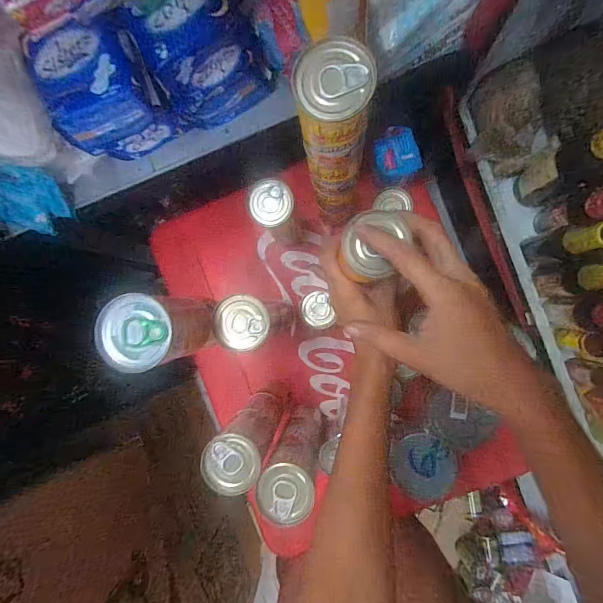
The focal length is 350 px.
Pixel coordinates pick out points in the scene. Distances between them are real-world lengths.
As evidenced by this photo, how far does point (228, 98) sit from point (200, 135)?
70 millimetres

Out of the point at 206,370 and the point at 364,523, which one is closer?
the point at 364,523

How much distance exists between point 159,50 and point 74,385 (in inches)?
19.08

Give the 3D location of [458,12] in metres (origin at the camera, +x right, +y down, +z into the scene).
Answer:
(0.168, -0.309, 0.374)

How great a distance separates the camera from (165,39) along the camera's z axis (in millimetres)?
344

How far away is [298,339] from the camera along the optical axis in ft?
1.84

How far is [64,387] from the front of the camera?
533mm

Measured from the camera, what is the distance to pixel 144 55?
35.7 cm

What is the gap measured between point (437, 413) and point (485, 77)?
18.95 inches

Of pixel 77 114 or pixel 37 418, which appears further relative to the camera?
pixel 37 418

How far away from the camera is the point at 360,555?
25.9 cm

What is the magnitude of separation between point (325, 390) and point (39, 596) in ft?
1.36

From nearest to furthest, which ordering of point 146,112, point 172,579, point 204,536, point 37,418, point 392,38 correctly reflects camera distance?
point 392,38, point 146,112, point 37,418, point 172,579, point 204,536

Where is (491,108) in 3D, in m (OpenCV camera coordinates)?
(0.276, -0.280, 0.507)

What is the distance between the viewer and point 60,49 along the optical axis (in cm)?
34.7

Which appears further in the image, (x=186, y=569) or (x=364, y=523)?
(x=186, y=569)

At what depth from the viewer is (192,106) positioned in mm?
429

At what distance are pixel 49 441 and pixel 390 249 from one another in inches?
22.29

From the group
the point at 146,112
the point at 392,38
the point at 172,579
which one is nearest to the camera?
the point at 392,38

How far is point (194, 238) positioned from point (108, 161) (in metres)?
0.16

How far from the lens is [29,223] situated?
484 millimetres

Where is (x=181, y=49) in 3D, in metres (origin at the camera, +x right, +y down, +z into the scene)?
(-0.122, -0.256, 0.355)

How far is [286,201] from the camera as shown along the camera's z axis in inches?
15.47
